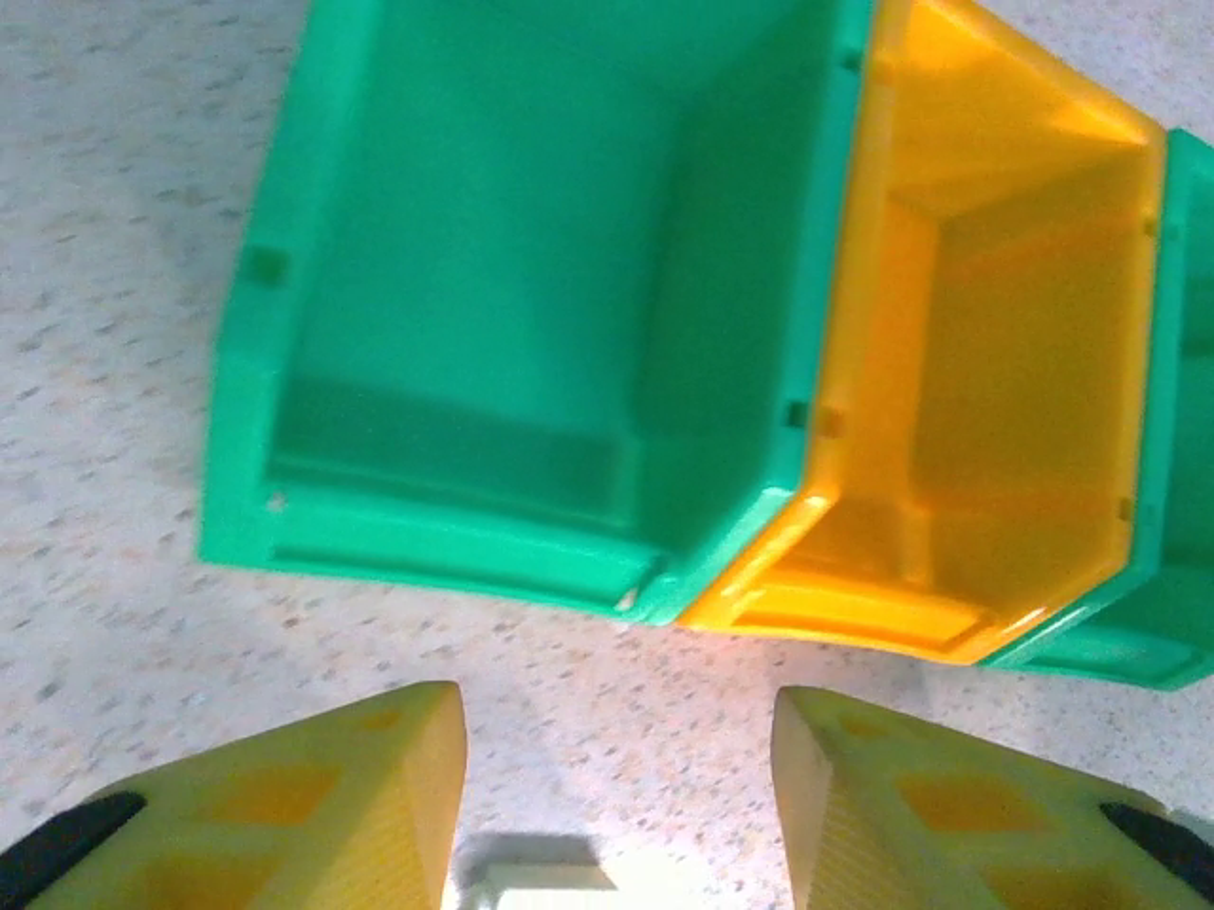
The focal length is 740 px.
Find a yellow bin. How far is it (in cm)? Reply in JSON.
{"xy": [962, 503], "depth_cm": 25.9}
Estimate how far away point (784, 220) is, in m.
0.178
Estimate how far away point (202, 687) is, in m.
0.186
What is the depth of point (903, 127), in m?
0.238
